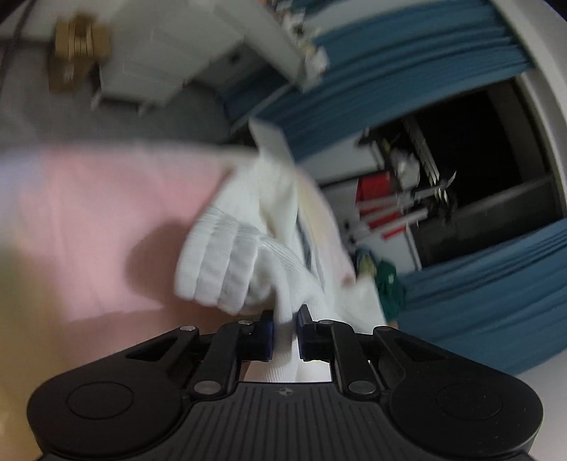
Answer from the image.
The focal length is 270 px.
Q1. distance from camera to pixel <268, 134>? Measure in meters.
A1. Roughly 1.25 m.

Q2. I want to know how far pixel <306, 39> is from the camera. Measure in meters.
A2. 1.31 m.

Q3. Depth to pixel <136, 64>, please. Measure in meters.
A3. About 0.72 m.

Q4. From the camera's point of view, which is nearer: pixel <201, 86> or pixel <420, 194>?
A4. The closer one is pixel <420, 194>.

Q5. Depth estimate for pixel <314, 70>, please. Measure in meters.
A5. It's 1.35 m away.

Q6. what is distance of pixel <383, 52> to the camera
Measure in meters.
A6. The camera is 1.48 m from pixel <383, 52>.

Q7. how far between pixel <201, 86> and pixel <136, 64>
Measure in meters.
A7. Around 1.00 m.

